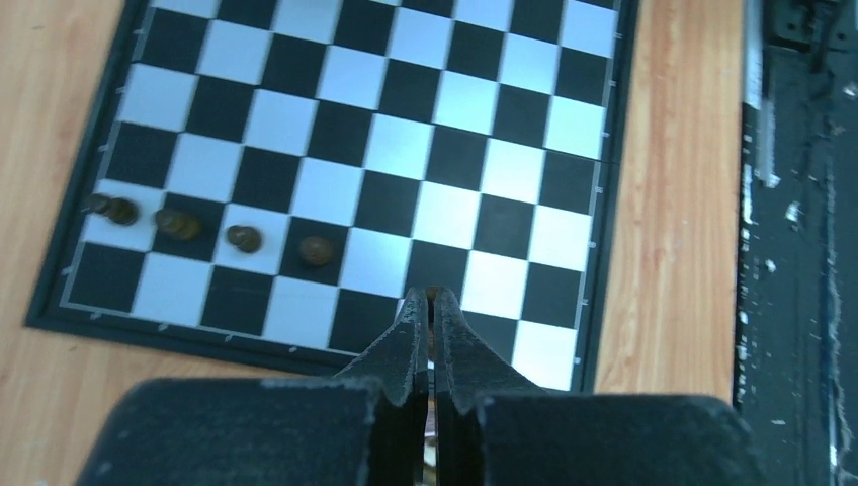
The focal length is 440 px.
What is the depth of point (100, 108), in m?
0.25
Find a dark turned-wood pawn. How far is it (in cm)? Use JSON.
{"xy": [114, 208], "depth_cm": 22.5}
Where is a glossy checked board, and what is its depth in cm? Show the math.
Position in the image: (385, 127)
Endpoints: (79, 161), (611, 196)
Size in the image = √((611 - 79)² + (196 - 161)²) = 533 px
Real size ≈ 31.2 cm
Depth = focal length · real size / size in the image = 440 · 31.2 / 533 = 25.8 cm
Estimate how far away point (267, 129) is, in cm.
25.6
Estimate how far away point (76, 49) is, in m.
0.27
